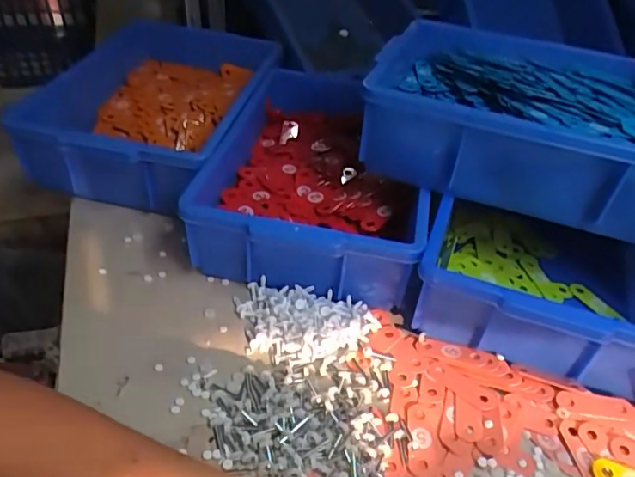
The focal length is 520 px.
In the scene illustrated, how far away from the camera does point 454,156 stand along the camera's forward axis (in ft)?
1.72

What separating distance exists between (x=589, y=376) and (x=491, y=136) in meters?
0.24

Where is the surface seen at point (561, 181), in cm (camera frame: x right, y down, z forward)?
(23.3, -5.3, 50.4)

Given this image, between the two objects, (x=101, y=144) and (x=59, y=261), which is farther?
(x=59, y=261)

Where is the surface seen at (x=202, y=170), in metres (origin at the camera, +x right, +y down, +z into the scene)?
(-0.120, -0.069, 0.554)

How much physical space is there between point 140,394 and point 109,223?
243 mm

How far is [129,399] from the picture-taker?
1.454 feet

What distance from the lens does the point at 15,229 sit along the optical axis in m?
1.03

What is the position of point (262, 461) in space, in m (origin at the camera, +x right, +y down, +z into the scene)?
(-0.044, 0.179, 0.403)

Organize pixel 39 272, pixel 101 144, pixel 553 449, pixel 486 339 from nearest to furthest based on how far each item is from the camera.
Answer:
pixel 553 449
pixel 486 339
pixel 101 144
pixel 39 272

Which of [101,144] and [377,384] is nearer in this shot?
[377,384]

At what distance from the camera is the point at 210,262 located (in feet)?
1.80

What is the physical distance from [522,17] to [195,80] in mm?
637

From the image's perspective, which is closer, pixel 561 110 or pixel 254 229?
pixel 254 229

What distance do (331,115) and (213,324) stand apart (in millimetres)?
359

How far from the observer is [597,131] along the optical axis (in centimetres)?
52.3

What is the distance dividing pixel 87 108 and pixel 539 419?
690mm

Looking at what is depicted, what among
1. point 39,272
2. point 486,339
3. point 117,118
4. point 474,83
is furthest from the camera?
point 39,272

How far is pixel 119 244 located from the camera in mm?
588

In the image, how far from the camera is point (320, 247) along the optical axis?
0.49 metres

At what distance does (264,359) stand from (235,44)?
19.83 inches

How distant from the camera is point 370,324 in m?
0.53

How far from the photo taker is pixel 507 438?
0.44 m
